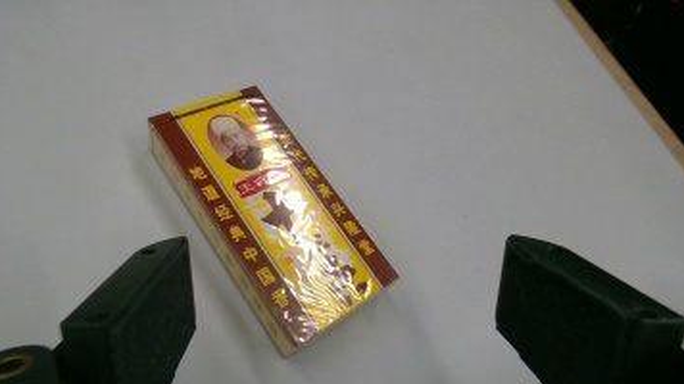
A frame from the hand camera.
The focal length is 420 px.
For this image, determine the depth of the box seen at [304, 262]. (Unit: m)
0.176 metres.

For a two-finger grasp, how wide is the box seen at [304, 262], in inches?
2.4 inches.

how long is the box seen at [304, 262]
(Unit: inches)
4.6 inches.

